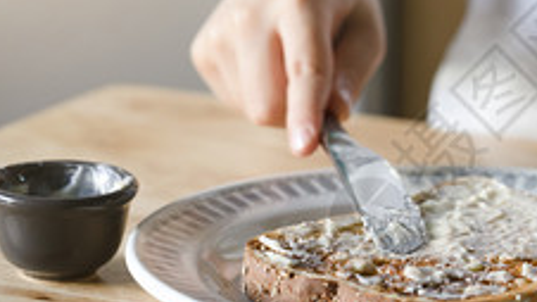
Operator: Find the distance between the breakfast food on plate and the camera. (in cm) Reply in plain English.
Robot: Close to 63.5 centimeters.
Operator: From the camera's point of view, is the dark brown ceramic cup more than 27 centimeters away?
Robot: Yes.
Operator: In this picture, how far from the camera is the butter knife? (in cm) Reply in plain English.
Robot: The camera is 69.5 centimeters from the butter knife.
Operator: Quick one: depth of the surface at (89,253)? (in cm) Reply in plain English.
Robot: About 64.1 centimeters from the camera.
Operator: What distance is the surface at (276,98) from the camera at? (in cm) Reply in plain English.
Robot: Roughly 75.8 centimeters from the viewpoint.
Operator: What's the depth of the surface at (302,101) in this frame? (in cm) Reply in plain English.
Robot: About 72.9 centimeters.
